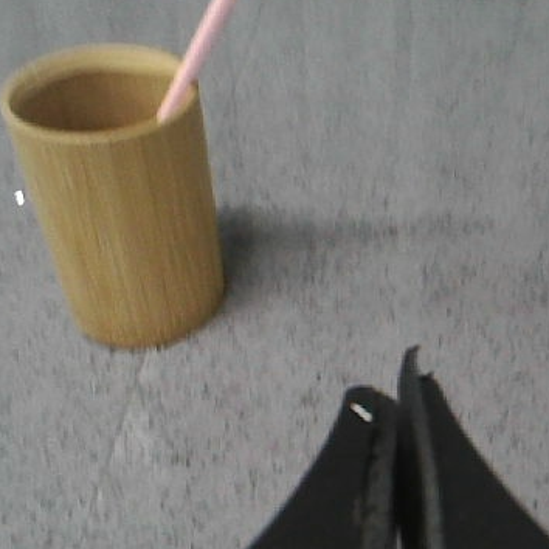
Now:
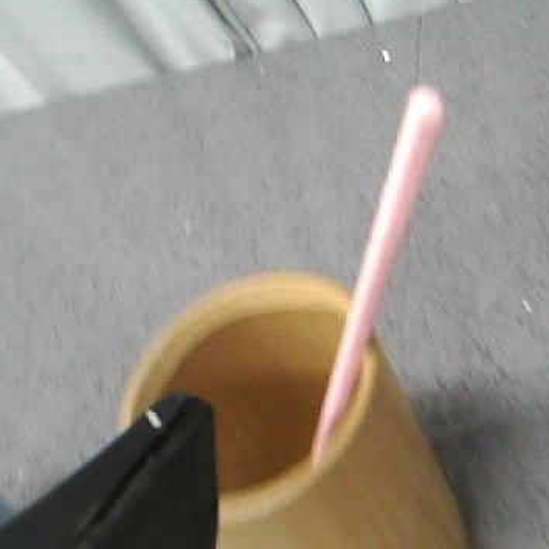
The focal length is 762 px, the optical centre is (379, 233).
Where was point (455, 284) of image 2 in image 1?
[252, 154]
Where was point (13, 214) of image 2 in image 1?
out of view
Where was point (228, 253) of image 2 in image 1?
hidden
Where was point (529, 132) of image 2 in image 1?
[333, 76]
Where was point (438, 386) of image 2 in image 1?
[224, 207]
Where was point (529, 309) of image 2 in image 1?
[304, 176]
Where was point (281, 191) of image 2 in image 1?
hidden
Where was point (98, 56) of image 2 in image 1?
out of view
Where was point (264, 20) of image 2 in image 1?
out of view
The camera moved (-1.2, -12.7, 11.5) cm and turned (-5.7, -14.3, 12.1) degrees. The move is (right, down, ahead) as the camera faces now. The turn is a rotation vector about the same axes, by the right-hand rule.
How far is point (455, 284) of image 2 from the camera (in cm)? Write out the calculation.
Match in image 1: (252, 154)
Lens distortion: small
With the camera's turn undone = (252, 154) rotated by (5.7, 14.3, -12.1) degrees = (420, 87)
Shift in y = 87 - 284 = -197 px
Pixels from centre = 87 - 233 = -146 px
Depth = (focal length * move down - pixels from centre * move ahead) / shift = (762 * (-12.7) - (-146) * 11.5) / (-197) = (-9677.4 - (-1679)) / (-197) = -7998.4 / (-197) = 40.6 cm
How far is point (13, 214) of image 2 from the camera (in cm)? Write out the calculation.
Match in image 1: out of view, so can't triangulate
Depth by eye ~ 58.7 cm
